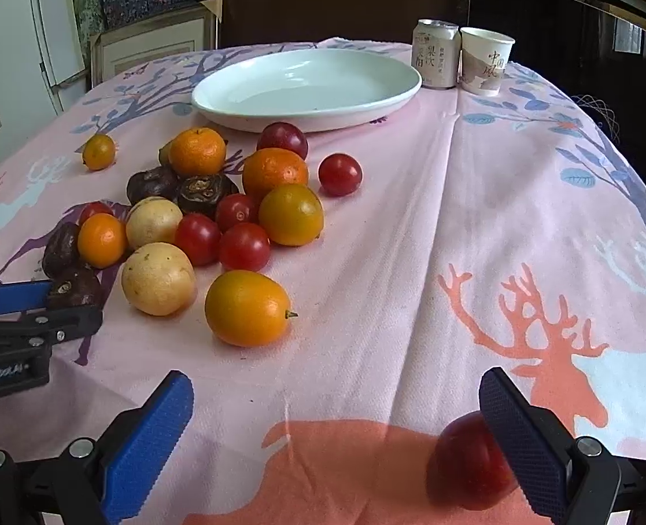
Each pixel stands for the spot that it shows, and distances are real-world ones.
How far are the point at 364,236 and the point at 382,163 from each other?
9.1 cm

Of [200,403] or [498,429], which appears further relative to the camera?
[200,403]

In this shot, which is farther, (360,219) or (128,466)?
(360,219)

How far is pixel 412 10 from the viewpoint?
93.1 centimetres

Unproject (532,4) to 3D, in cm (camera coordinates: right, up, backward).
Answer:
(142.0, 180.6, -165.7)

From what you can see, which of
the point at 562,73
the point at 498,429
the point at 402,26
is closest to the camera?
the point at 498,429

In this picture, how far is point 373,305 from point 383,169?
0.134 meters

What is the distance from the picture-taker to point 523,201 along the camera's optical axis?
0.232 m

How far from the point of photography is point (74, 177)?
31.1cm

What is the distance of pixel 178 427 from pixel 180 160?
210mm

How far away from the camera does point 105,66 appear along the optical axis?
1139 mm

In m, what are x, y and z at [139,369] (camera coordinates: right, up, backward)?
(-0.095, -0.054, -0.160)

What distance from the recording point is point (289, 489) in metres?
0.119

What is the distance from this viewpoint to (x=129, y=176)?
11.63 inches

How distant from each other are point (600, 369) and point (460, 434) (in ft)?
0.351

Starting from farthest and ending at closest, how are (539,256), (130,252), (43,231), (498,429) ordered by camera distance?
1. (43,231)
2. (130,252)
3. (539,256)
4. (498,429)

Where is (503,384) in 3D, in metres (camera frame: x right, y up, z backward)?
(0.054, -0.036, -0.092)

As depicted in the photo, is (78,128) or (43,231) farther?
(78,128)

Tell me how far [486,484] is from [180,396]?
10.4cm

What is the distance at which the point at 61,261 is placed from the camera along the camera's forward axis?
19.4 centimetres

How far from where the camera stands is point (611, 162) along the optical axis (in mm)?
264

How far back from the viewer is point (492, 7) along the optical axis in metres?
1.740

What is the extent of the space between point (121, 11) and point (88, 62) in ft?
0.884
